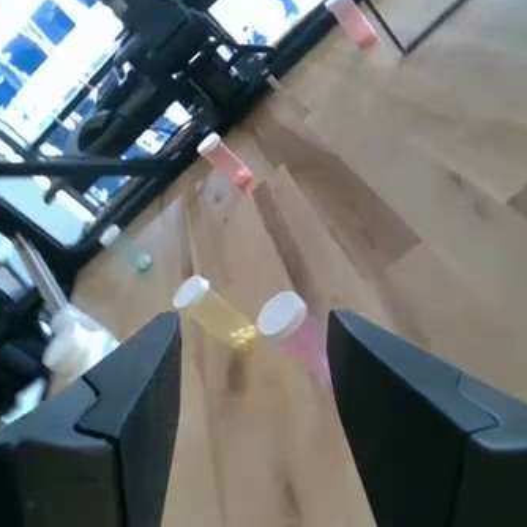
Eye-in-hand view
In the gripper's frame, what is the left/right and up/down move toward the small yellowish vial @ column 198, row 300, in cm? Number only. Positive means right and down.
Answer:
-2.2, 9.7
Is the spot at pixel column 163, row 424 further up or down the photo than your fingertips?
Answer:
down
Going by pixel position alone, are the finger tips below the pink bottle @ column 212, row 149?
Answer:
yes
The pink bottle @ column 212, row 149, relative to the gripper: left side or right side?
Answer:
left
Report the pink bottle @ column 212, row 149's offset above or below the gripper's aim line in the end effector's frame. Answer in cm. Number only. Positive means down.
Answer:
3.9
